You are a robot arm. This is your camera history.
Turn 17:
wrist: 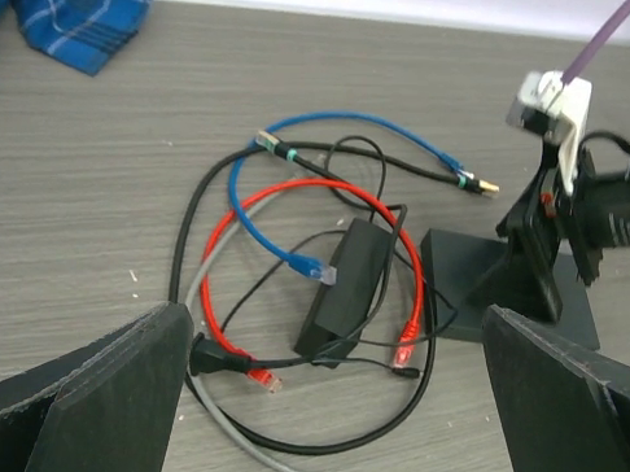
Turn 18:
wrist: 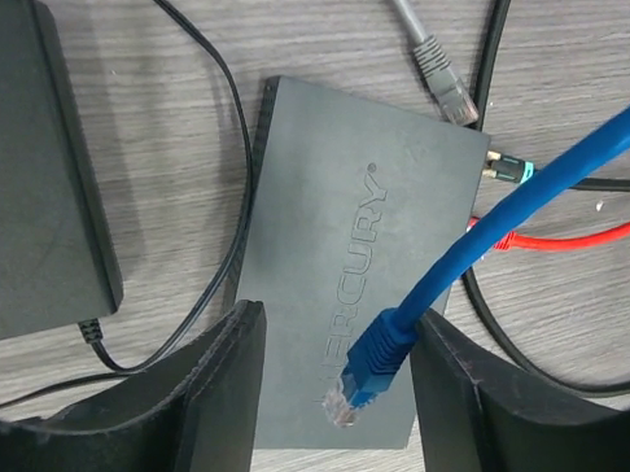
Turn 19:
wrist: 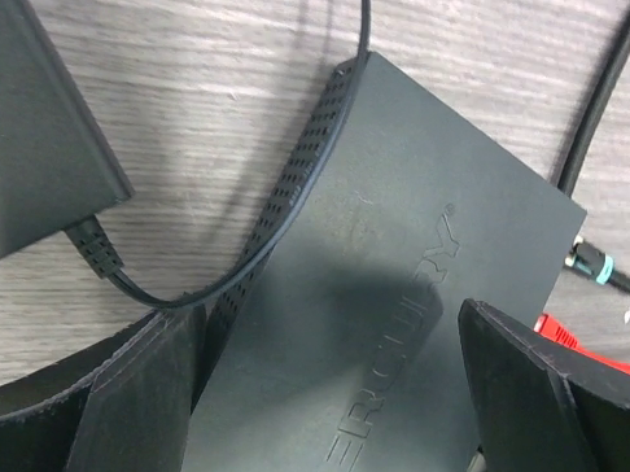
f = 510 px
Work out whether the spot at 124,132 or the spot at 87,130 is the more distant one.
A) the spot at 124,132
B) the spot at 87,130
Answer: A) the spot at 124,132
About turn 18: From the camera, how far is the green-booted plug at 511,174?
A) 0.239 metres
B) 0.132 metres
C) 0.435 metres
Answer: A) 0.239 metres
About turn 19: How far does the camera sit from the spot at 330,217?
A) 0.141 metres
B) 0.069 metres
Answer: A) 0.141 metres
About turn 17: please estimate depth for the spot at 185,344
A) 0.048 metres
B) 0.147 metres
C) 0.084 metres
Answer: B) 0.147 metres
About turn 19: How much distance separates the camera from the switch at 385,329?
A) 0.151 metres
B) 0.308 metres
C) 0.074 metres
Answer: A) 0.151 metres
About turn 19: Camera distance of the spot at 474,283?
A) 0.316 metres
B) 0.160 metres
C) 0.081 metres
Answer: B) 0.160 metres
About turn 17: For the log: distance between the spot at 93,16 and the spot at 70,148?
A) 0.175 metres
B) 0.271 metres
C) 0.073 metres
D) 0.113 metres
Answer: A) 0.175 metres
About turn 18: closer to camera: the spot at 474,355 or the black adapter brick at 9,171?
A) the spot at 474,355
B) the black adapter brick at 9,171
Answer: A) the spot at 474,355
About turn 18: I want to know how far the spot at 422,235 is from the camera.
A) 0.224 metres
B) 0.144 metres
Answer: A) 0.224 metres
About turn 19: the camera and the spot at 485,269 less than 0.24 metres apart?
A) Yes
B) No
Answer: A) Yes
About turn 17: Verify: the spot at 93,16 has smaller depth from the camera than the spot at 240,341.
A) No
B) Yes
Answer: A) No
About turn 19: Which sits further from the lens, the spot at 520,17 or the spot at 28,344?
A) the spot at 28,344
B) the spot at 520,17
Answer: B) the spot at 520,17
